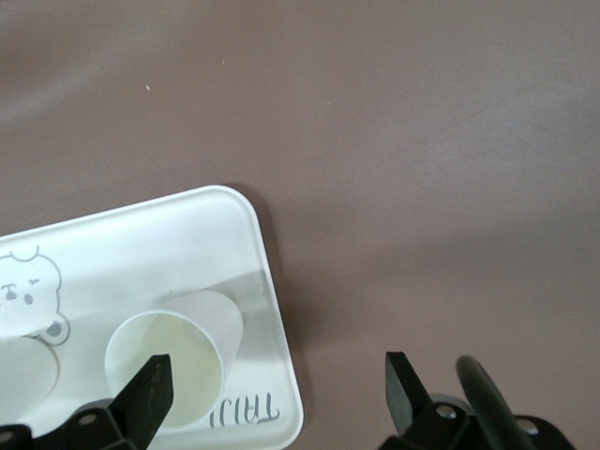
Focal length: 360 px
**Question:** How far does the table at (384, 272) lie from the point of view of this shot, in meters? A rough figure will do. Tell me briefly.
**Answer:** The camera is 0.28 m from the table at (384, 272).

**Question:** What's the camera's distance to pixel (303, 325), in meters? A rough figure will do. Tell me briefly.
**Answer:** Its depth is about 0.29 m.

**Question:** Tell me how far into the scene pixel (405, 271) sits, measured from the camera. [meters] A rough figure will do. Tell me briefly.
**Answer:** It's about 0.28 m away.

